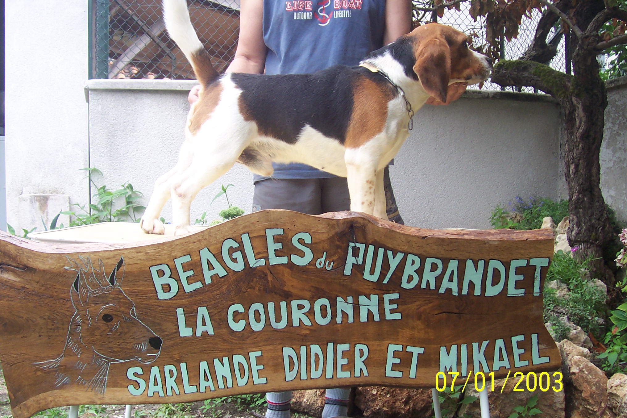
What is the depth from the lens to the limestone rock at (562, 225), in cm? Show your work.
Opposite edges: (567, 216), (559, 234)
Actual span across the view ≈ 17.7 cm
Apparent span = √((567 - 559)² + (234 - 216)²) = 20 px
Focal length ≈ 440 px
Depth = focal length × actual span / apparent span = 440 × 17.7 / 20 = 389.4 cm
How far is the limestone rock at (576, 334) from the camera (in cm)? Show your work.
Opposite edges: (559, 319), (593, 345)
Actual span across the view ≈ 25.1 cm
Apparent span = √((593 - 559)² + (345 - 319)²) = 43 px
Depth = focal length × actual span / apparent span = 440 × 25.1 / 43 = 256.8 cm
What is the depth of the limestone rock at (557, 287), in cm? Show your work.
Opposite edges: (550, 281), (565, 297)
Actual span across the view ≈ 15.0 cm
Apparent span = √((565 - 550)² + (297 - 281)²) = 22 px
Depth = focal length × actual span / apparent span = 440 × 15.0 / 22 = 300.0 cm
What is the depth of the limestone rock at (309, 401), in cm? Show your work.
Opposite edges: (290, 403), (324, 403)
Actual span across the view ≈ 18.5 cm
Apparent span = 324 - 290 = 34 px
Depth = focal length × actual span / apparent span = 440 × 18.5 / 34 = 239.4 cm
